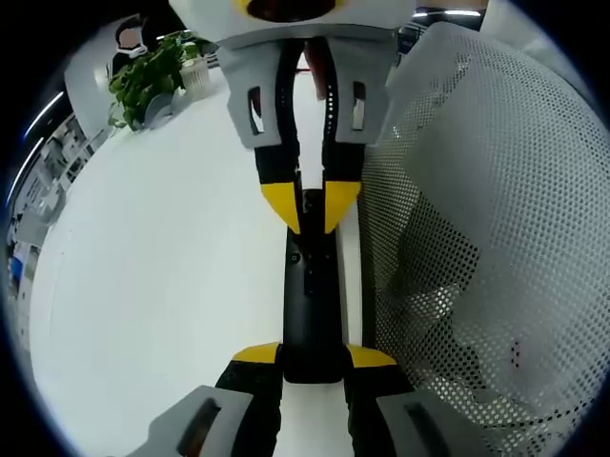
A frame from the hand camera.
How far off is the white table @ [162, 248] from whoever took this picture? About 6.2 inches
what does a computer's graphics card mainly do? renders images for the screen
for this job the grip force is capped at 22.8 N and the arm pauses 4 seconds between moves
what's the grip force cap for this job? the grip force is capped at 22.8 N.
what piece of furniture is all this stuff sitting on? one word table
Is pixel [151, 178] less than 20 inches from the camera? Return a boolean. True
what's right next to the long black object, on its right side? a mesh bin with lots of little holes
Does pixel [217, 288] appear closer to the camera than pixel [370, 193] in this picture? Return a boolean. True
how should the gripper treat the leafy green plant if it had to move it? gently, by its pot, keeping it upright
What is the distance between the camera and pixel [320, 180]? About 7.6 inches
